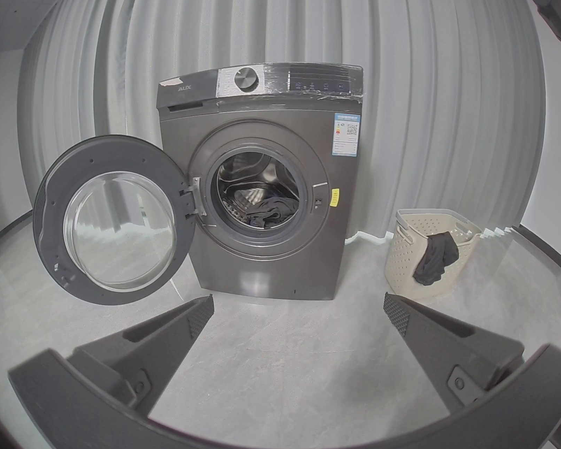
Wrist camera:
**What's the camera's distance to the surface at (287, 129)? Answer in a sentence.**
The camera sees the surface at (287, 129) at a depth of 43.6 cm.

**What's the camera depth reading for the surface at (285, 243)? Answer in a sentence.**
The image puts the surface at (285, 243) at a depth of 61.2 cm.

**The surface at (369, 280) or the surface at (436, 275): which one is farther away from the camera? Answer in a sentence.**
In this photo, of the surface at (369, 280) and the surface at (436, 275), the more distant one is the surface at (369, 280).

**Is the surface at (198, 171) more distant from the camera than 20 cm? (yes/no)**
Yes

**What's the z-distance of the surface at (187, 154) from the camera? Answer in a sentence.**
The distance between the camera and the surface at (187, 154) comes out to 50.1 cm.

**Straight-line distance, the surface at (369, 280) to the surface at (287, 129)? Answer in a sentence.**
Measured point to point, the surface at (369, 280) and the surface at (287, 129) are 80.1 cm apart.

